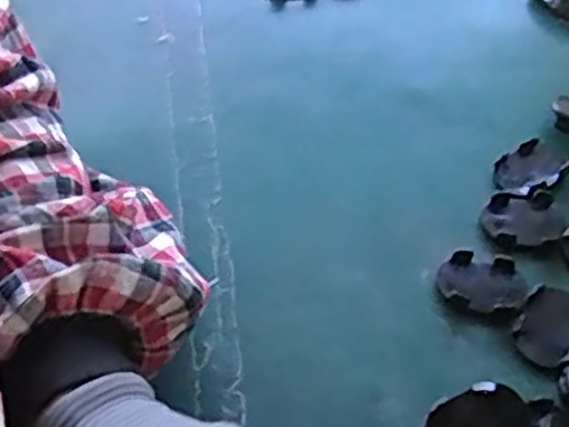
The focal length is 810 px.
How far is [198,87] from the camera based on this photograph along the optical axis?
46.9cm

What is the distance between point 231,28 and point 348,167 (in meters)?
0.13

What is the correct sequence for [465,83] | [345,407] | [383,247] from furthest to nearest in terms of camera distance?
[465,83]
[383,247]
[345,407]

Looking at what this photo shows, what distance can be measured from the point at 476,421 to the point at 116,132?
241mm

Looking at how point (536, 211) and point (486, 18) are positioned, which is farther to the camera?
point (486, 18)

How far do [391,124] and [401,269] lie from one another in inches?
3.87

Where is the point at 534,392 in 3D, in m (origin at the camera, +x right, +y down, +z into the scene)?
(0.112, 0.080, 0.360)

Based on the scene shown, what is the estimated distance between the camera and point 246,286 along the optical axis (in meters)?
0.39

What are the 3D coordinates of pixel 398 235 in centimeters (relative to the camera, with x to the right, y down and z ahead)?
(5.8, 1.1, 41.0)

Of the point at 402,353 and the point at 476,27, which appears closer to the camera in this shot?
the point at 402,353

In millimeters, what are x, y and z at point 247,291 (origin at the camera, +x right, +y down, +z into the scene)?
(-18, 37, 385)

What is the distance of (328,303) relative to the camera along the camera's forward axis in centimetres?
38.6

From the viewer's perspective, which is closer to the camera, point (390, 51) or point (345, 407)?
point (345, 407)

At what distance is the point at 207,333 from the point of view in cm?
36.8

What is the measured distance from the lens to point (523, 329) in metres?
0.38

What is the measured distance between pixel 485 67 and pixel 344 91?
92 millimetres

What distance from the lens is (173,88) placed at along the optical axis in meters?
0.46

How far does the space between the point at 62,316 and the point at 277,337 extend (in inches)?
4.61

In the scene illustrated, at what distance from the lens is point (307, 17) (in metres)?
0.52

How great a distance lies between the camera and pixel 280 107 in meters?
0.46

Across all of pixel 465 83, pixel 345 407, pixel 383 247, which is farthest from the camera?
pixel 465 83

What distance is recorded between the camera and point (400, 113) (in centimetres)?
46.5

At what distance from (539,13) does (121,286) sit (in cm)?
36.4
